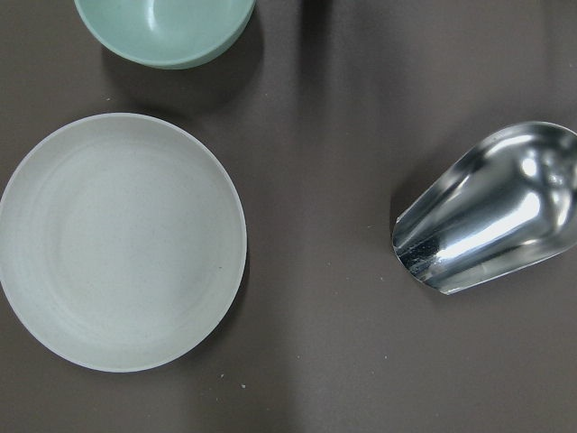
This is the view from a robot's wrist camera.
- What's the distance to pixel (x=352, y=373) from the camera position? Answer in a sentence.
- The distance from the camera to pixel (x=352, y=373) is 33.8 cm.
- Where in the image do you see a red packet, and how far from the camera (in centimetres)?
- I can't see the red packet here.
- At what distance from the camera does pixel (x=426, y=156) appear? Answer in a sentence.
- The camera depth at pixel (x=426, y=156) is 33.6 cm.
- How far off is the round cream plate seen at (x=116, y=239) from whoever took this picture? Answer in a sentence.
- From where the picture was taken, the round cream plate seen at (x=116, y=239) is about 34.7 cm away.
